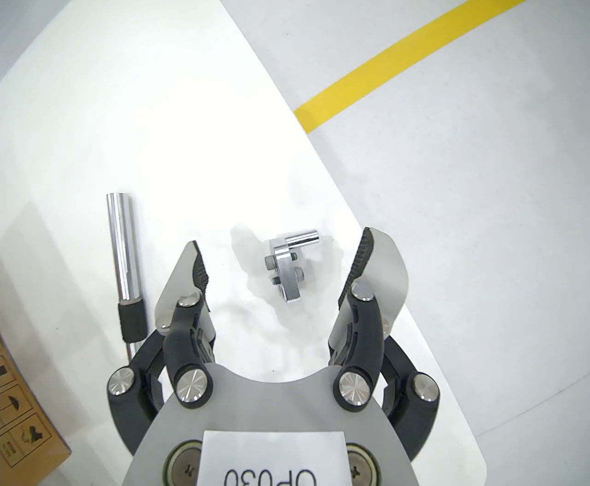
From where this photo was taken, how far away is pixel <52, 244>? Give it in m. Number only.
0.201
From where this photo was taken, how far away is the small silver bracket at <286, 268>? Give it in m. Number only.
0.141
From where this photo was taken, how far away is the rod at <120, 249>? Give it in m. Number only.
0.172
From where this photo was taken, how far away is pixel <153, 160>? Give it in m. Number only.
0.178
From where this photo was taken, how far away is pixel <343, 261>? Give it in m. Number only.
0.159
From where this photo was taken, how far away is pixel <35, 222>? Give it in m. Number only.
0.203
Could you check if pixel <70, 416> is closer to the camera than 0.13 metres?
nope
